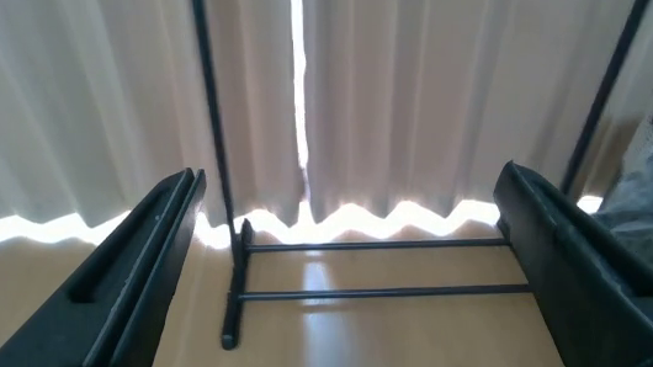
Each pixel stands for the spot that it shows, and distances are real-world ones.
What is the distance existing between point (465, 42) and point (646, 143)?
1.237 ft

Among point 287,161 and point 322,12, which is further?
point 287,161

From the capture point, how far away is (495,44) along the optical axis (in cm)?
85.1

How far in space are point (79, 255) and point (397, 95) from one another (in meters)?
0.901

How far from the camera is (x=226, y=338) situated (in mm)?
783

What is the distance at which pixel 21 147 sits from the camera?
3.091 feet

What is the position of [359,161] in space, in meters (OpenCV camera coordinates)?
(0.082, -0.054, 1.012)

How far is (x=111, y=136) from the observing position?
948 mm

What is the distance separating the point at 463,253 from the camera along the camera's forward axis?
40.07 inches

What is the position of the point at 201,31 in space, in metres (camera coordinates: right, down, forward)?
(-0.195, -0.237, 0.625)

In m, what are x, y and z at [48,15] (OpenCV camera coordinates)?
(-0.551, -0.334, 0.788)

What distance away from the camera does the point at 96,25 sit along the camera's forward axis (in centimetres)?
77.5

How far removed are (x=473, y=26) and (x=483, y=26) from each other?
1.9 centimetres

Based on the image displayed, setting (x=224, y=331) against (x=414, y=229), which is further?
(x=414, y=229)

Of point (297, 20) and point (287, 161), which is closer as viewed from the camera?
point (297, 20)

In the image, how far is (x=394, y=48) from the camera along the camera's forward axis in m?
0.840

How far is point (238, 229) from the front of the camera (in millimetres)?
1052

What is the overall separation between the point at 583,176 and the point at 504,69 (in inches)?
16.00

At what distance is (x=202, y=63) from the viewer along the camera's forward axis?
653 mm

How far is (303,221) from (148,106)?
1.553 ft

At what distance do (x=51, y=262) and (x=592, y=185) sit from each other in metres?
1.439
